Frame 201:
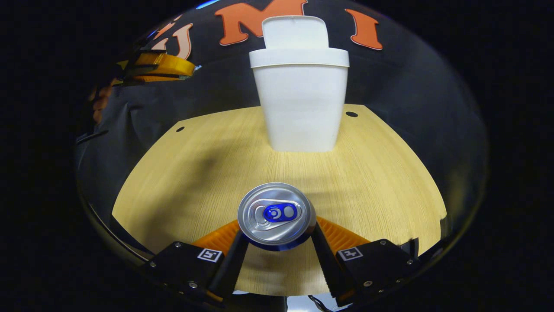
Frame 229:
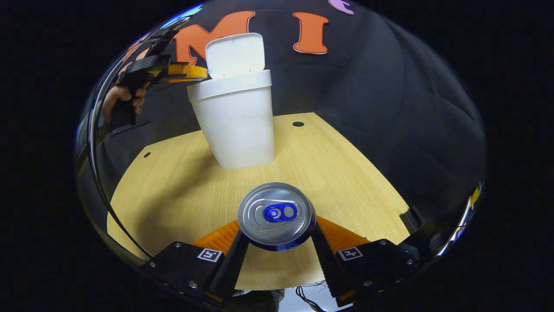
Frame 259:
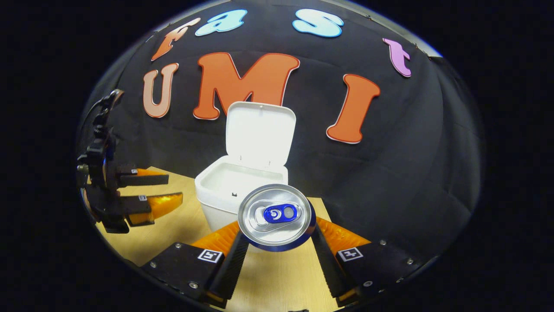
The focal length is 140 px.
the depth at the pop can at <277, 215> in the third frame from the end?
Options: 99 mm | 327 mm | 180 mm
99 mm
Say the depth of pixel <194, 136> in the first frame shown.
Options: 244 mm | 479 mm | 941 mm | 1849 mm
479 mm
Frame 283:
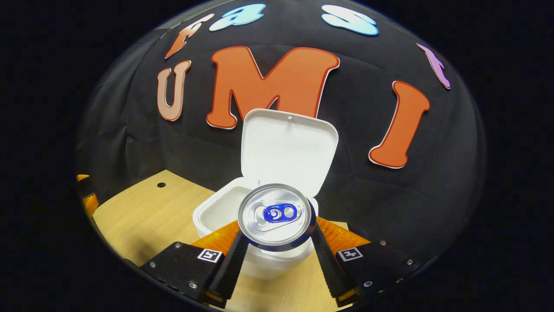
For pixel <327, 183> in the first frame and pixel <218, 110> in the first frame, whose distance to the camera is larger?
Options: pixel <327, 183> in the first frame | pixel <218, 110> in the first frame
pixel <218, 110> in the first frame
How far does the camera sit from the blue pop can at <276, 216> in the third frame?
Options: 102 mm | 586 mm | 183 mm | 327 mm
102 mm
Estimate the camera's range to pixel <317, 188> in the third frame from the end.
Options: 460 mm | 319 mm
319 mm
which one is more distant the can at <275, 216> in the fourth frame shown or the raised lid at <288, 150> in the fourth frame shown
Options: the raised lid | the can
the raised lid
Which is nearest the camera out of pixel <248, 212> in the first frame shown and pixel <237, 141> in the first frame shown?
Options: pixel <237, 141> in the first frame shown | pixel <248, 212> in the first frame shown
pixel <248, 212> in the first frame shown
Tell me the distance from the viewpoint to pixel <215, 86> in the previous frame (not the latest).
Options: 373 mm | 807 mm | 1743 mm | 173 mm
373 mm
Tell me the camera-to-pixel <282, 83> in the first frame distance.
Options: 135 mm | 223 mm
223 mm
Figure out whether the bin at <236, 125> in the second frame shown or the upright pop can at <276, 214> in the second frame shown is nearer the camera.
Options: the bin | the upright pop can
the upright pop can
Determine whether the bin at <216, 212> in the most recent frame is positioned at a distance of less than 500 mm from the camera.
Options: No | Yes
Yes
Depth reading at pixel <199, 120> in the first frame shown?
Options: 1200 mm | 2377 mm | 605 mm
605 mm
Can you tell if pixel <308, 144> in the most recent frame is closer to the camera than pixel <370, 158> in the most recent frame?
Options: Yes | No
Yes
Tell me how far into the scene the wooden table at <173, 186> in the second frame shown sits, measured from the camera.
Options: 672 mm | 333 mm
333 mm
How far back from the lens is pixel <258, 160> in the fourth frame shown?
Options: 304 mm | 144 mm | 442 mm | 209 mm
304 mm
